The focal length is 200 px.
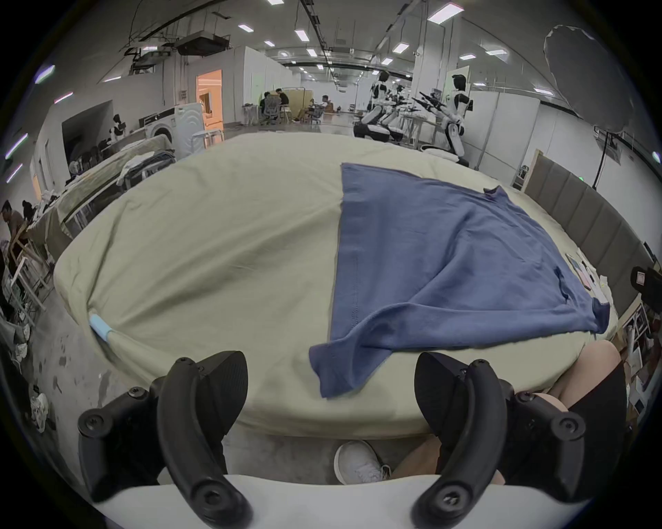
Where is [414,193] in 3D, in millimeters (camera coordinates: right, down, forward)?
(167, -144, 353)

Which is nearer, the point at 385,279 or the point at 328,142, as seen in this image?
the point at 385,279

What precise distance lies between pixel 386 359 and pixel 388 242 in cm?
13.4

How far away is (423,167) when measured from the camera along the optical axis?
23.14 inches

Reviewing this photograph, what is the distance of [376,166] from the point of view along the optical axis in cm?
46.2

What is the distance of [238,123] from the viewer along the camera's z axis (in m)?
5.211

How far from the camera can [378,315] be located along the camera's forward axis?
0.465ft

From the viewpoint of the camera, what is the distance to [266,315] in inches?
5.73

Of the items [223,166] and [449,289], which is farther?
[223,166]

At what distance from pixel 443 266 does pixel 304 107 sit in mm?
8225

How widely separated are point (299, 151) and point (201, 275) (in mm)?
538

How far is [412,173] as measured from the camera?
0.495m

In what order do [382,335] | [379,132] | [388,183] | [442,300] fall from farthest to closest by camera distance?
[379,132] > [388,183] > [442,300] > [382,335]

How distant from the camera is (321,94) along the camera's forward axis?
5.418 m

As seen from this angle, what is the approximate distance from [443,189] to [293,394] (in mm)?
501

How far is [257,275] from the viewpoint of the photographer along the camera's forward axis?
6.79 inches

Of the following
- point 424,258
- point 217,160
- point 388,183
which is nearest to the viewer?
point 424,258

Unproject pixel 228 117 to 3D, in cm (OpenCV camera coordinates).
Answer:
(-368.9, -531.2, 503.3)

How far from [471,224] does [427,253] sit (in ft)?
0.562

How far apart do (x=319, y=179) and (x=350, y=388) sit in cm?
35.1

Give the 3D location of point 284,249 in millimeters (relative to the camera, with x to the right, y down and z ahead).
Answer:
(-49, -17, 200)

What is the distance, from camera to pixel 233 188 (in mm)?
313

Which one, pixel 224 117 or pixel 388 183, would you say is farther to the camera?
pixel 224 117
